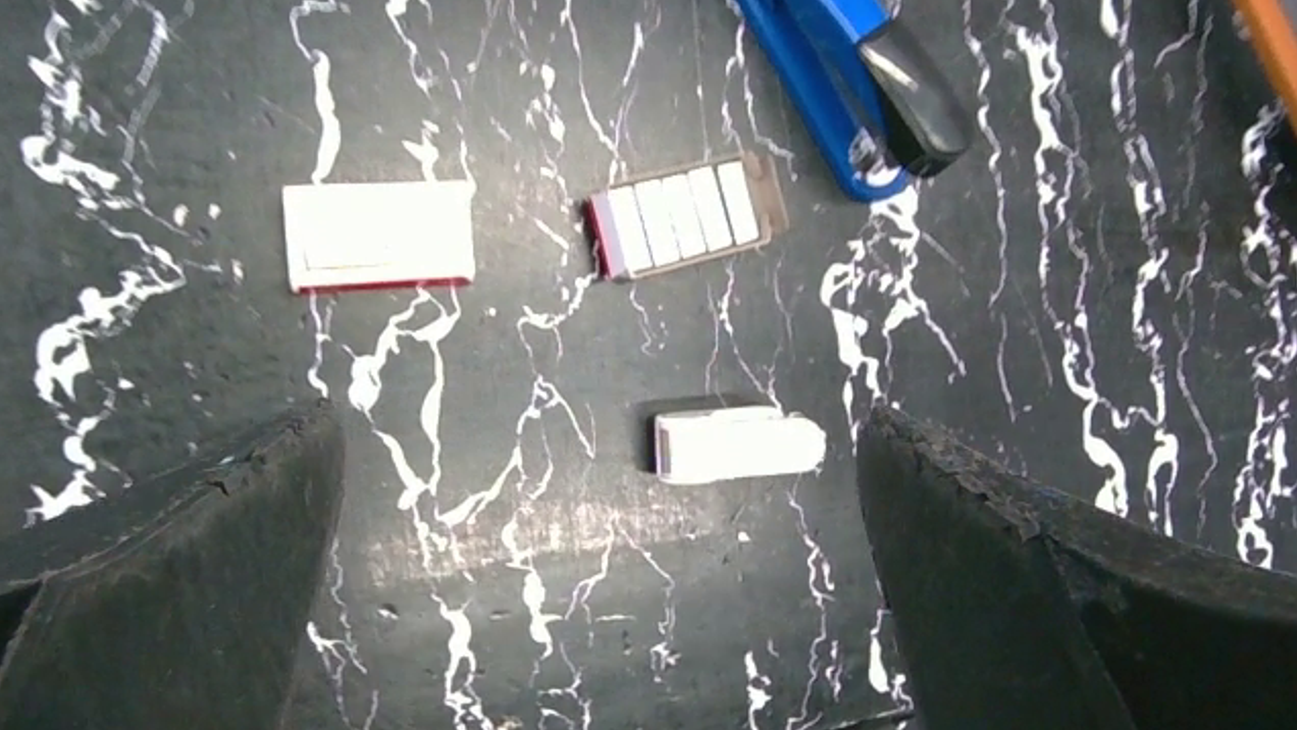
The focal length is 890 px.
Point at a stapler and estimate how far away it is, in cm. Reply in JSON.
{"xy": [833, 37], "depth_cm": 36.9}
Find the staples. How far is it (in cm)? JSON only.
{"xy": [680, 215], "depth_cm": 38.3}
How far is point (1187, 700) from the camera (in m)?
0.063
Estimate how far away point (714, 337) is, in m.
0.394
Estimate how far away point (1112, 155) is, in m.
0.469
